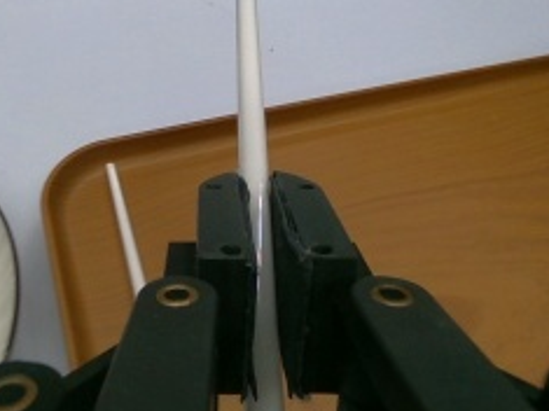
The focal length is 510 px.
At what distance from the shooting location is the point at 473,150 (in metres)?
0.280

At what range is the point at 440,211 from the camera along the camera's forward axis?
0.248m

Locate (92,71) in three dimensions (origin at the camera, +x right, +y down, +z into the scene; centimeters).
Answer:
(-10.3, -7.6, 27.4)

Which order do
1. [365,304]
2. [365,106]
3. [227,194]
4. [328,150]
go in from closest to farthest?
[365,304] → [227,194] → [328,150] → [365,106]

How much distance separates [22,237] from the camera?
0.659ft

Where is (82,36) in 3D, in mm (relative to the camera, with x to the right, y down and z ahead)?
(-117, -104, 293)

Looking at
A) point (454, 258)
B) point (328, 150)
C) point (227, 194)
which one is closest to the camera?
point (227, 194)

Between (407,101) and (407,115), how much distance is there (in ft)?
0.033

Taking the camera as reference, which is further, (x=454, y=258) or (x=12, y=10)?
(x=12, y=10)

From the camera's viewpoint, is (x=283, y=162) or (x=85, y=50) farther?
(x=85, y=50)

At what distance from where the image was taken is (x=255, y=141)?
0.126 metres

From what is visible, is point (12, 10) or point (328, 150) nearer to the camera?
point (328, 150)

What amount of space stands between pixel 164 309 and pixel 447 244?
0.192 m

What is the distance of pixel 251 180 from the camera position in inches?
4.50

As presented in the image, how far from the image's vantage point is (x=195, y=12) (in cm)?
32.8

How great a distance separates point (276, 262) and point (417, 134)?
20.8 centimetres

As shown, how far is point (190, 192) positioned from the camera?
0.749 ft

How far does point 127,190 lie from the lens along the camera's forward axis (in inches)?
8.73

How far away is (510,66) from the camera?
32.1 cm

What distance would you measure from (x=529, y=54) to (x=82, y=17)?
29.3cm

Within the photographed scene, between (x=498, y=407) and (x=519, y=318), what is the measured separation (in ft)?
0.592

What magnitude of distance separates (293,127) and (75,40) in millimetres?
143

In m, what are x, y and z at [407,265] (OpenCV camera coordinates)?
(0.055, 0.025, 0.225)
